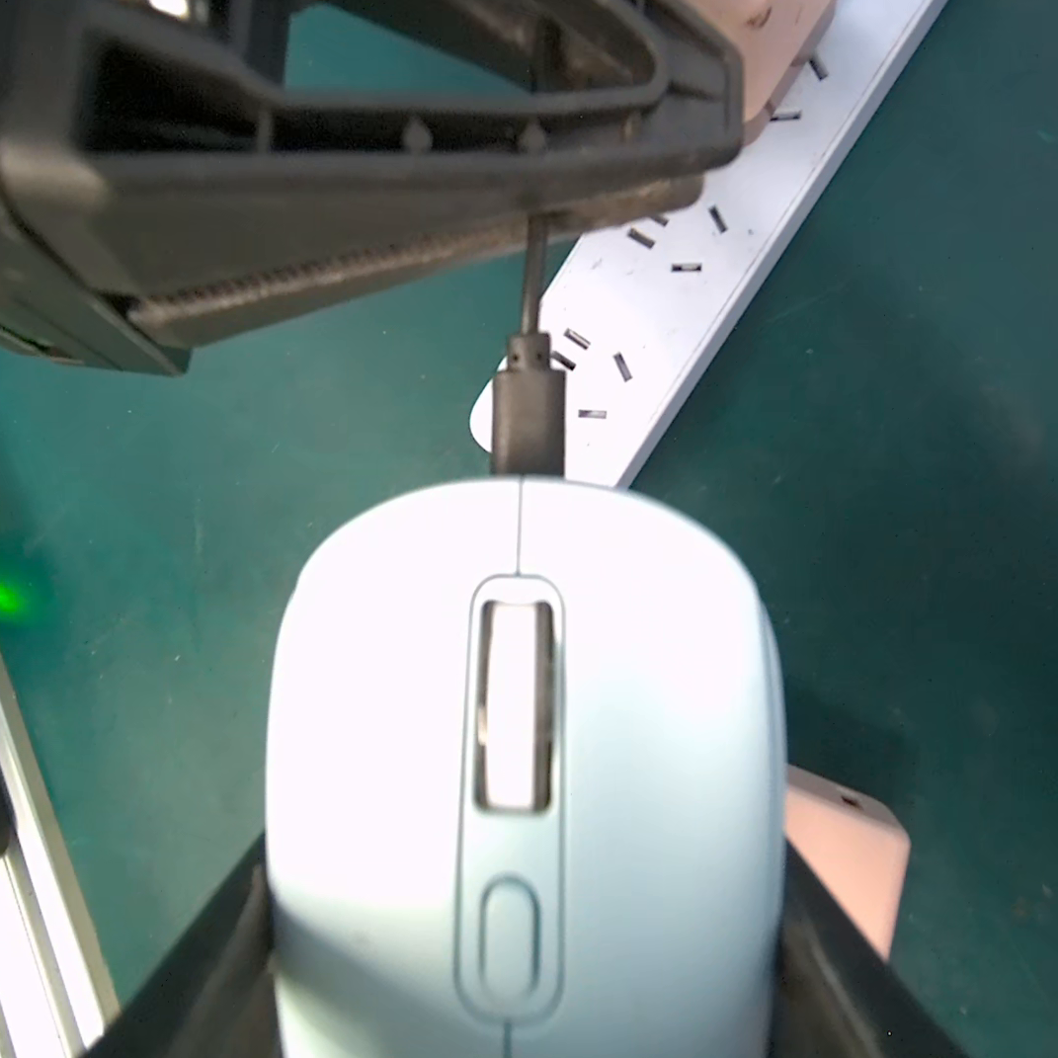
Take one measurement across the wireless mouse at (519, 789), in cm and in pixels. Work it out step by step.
Physical size ≈ 5.7 cm
Edge pixels: (266, 789), (784, 789)
Size in the image = 784 - 266 = 518 px
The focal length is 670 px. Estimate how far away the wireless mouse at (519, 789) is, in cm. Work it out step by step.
Distance = focal length · physical size / size in the image = 670 · 5.7 / 518 = 7.4 cm
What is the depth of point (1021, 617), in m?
0.160
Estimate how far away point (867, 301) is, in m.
0.180
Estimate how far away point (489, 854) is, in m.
0.066
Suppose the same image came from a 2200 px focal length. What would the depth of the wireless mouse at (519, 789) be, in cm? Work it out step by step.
Distance = focal length · physical size / size in the image = 2200 · 5.7 / 518 = 24.2 cm
